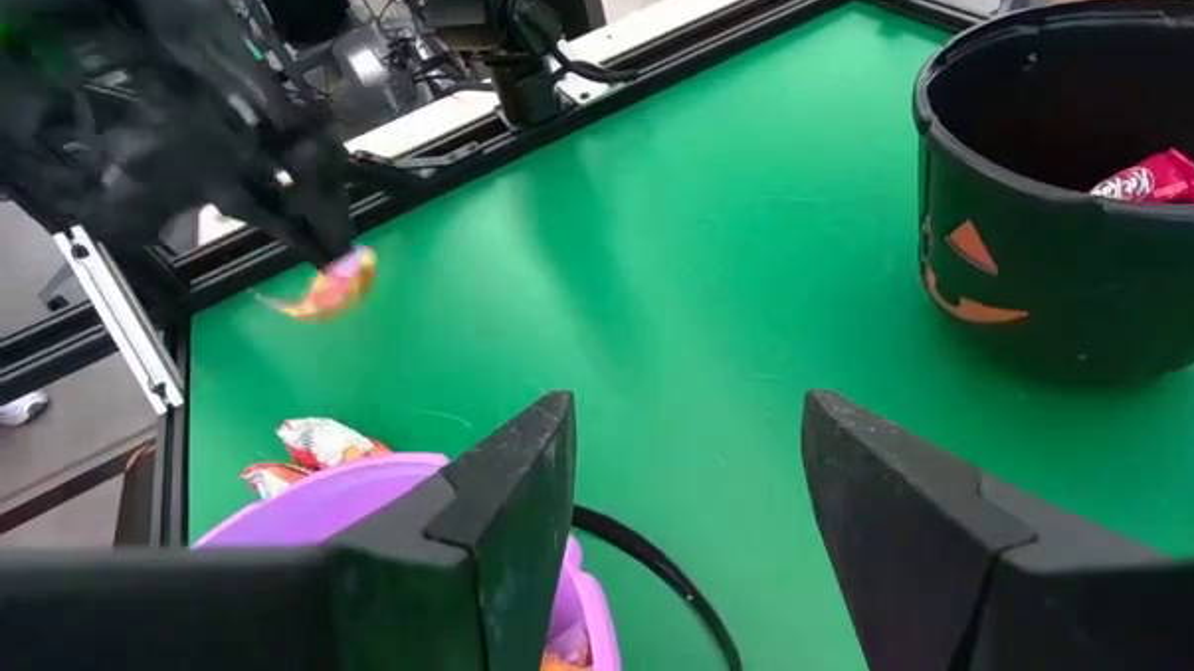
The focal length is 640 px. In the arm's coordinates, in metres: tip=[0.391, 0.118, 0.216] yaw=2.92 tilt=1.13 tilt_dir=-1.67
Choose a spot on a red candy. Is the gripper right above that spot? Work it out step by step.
Red candy: at (1159, 181)
Where the gripper would land: below the image
Error right in the image ≈ 0.234 m
Error up in the image ≈ 0.221 m
Image right, in the arm's axes = (cos(yaw), sin(yaw)) = (cos(2.92), sin(2.92)) = (-0.976, 0.220)
Image up, in the arm's axes = (-sin(yaw), cos(yaw)) = (-0.220, -0.976)
Move = error right × image right + error up × image up = 0.234 × (-0.976, 0.220) + 0.221 × (-0.220, -0.976) = (-0.277, -0.164) m
New position = tip + move = (0.391, 0.118) + (-0.277, -0.164) = (0.114, -0.046) m
Distance to move = √((-0.277)² + (-0.164)²) = 0.322 m
Lined up (within 0.02 m)? 0.322 ≥ 0.02, so no
